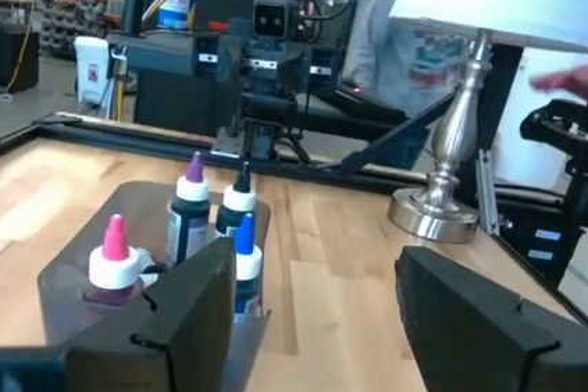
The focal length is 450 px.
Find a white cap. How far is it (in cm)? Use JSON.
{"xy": [113, 273], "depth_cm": 25.9}
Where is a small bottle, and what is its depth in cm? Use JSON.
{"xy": [189, 205], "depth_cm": 39.0}
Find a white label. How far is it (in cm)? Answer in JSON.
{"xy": [545, 234], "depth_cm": 74.0}
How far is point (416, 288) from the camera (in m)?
0.093
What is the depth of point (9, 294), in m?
0.336
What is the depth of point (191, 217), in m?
0.393
